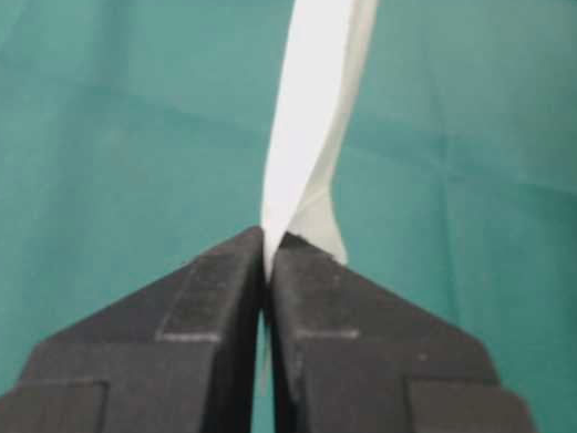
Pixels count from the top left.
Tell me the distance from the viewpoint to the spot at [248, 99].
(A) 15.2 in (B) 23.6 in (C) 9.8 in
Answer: A
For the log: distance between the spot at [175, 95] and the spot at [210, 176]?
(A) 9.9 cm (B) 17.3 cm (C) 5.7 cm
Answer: C
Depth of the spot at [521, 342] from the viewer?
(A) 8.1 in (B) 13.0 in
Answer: B
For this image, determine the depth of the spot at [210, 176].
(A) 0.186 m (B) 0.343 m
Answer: B
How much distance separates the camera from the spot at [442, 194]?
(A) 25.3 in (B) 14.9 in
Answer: B
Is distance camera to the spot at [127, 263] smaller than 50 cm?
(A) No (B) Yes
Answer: B
